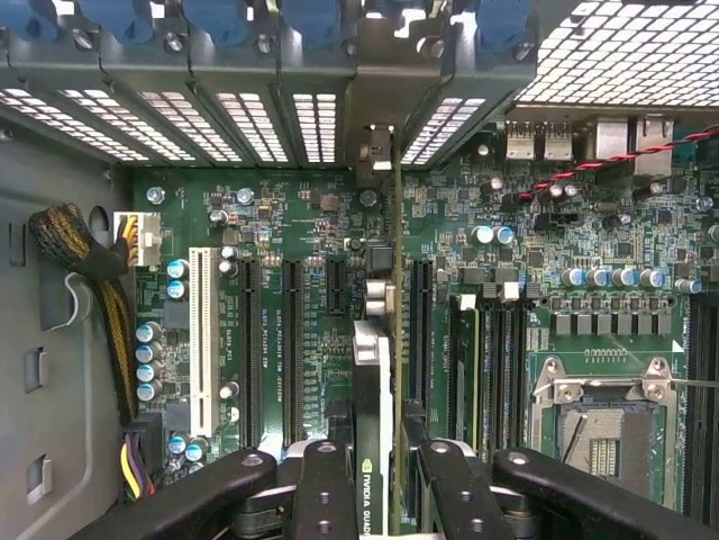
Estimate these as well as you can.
(1) How far does the camera sit from the green motherboard near column 303, row 225 in centimeters?
Solution: 21.3
(2) How far away does the spot at column 99, row 277 sit from the point where this was shot in centimeters?
Solution: 15.3
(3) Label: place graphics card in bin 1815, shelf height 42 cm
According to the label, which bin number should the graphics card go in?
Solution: Bin 1815
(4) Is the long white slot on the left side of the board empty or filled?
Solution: The long white slot is empty.
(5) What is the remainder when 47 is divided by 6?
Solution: The remainder is 5, because 6 times 7 is 42.
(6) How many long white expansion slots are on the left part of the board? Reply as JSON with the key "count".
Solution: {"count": 1}
(7) What distance separates the spot at column 375, row 137 from the camera in centimeters?
Solution: 14.4
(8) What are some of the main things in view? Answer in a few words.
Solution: Motherboard, graphics card, cables, metal case, gripper fingers
